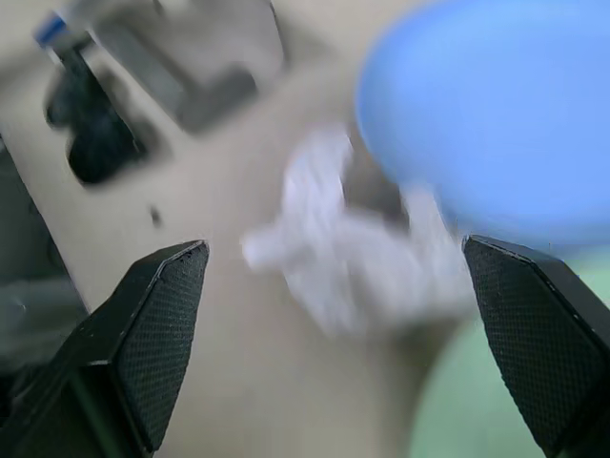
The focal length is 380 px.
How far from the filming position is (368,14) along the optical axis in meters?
0.279

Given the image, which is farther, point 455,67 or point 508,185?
point 455,67

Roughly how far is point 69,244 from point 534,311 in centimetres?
24.3

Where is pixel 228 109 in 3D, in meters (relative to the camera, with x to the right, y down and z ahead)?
(-0.050, -0.081, 0.258)

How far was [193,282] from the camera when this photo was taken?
0.305 feet

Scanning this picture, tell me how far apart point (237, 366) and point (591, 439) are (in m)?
0.136

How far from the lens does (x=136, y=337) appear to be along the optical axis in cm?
6.2

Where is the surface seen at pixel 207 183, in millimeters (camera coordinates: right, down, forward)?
(-57, -26, 229)

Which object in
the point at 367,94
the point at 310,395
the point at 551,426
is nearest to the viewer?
the point at 551,426

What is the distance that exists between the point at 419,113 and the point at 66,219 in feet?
0.746

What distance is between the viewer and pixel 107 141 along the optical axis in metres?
0.248

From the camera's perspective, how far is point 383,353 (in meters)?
0.159

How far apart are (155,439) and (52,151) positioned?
27.9cm

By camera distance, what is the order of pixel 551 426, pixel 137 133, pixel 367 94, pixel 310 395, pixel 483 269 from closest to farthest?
pixel 551 426, pixel 483 269, pixel 310 395, pixel 367 94, pixel 137 133

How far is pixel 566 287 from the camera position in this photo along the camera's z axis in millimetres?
68

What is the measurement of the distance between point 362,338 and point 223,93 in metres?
0.188

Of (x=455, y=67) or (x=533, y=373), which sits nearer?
(x=533, y=373)

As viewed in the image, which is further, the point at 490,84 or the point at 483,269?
the point at 490,84

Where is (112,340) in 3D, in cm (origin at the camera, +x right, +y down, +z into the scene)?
(-2.9, 1.8, 5.8)

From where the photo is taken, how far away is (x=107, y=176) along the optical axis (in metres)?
0.248

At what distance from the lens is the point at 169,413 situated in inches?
2.88

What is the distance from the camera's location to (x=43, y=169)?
10.56 inches

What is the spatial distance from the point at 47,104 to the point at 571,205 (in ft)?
1.210
